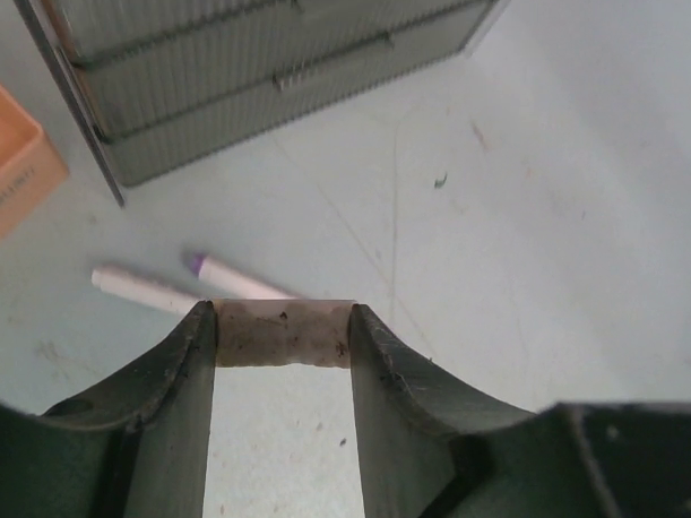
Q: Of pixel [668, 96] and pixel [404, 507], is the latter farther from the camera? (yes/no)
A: No
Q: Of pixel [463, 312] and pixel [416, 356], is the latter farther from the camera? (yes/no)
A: No
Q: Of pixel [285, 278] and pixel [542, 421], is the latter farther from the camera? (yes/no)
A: No
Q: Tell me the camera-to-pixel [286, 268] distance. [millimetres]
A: 266 millimeters
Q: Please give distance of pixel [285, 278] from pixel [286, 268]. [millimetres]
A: 6 millimeters
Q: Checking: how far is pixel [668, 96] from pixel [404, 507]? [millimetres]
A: 407 millimeters
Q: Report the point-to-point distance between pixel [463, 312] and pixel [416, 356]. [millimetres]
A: 189 millimeters
